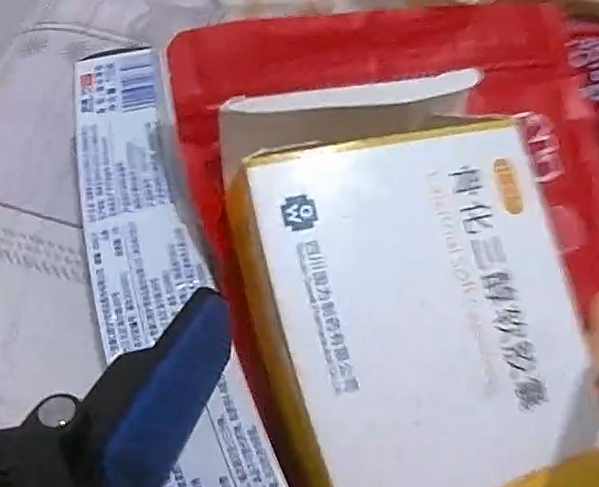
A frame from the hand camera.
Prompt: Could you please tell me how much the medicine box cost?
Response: I can't tell its price from the photo.

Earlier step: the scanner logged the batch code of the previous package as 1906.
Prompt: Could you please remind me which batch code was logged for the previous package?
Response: It was 1906.

Prompt: Compared with the red snack bag seen at (377, 61), is the point at (0, 58) farther from the camera? True or false?
Response: true

Prompt: How far is the point at (368, 98) from where the picture was taken in centimetres? Reply in plain English.
Response: I'd say 12.6 cm.

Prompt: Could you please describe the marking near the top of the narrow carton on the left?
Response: It has a barcode made of thin parallel lines.

Prompt: Quick one: depth of the point at (589, 201) in centimetres? Reply in plain English.
Response: Roughly 16.6 cm from the viewpoint.

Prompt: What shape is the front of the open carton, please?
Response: The front of the open carton is rectangular.

Prompt: Which is the more distant of the point at (101, 62) and the point at (277, 224)? Reply in plain English.
Response: the point at (101, 62)

